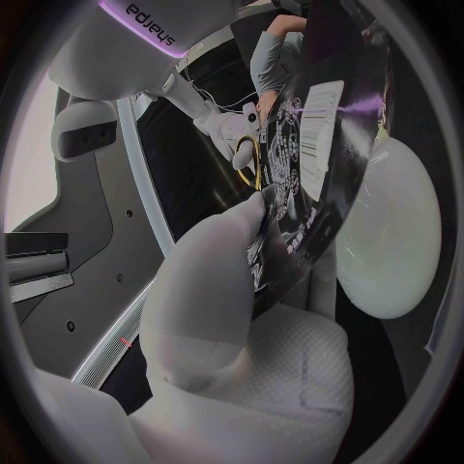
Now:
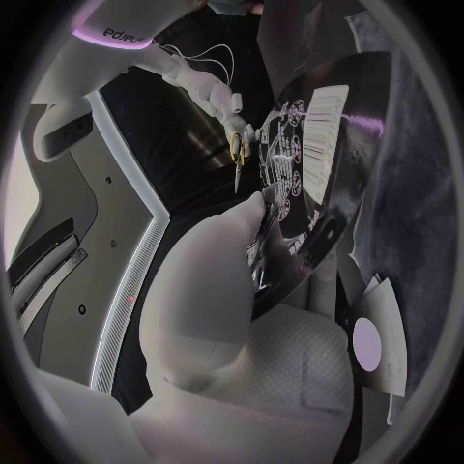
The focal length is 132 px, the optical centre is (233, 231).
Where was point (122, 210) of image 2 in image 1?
[136, 248]
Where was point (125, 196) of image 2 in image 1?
[141, 236]
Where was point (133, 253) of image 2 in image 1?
[138, 296]
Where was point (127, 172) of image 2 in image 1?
[148, 213]
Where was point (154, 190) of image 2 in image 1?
[172, 240]
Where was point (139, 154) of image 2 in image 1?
[164, 199]
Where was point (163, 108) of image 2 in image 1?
[193, 161]
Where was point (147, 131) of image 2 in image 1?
[174, 180]
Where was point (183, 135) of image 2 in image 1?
[208, 193]
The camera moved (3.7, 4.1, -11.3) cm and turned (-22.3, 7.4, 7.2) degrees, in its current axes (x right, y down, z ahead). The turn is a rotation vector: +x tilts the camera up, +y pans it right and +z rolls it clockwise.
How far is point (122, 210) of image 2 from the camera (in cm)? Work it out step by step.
Same point in image 1: (136, 248)
Lens distortion: too large to triangulate
Estimated depth ≈ 125.4 cm
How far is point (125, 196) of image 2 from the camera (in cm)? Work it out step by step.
Same point in image 1: (141, 236)
Lens distortion: too large to triangulate
Estimated depth ≈ 129.5 cm
